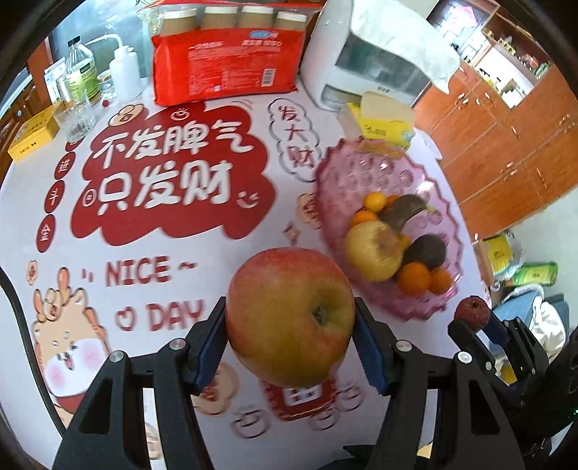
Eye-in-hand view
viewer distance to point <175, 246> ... 25 centimeters
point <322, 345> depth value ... 8 centimeters
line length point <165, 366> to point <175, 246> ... 21 centimeters
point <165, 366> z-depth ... 6 centimeters
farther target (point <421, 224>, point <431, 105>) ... point <431, 105>
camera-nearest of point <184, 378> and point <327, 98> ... point <184, 378>
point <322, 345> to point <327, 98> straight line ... 46 centimeters
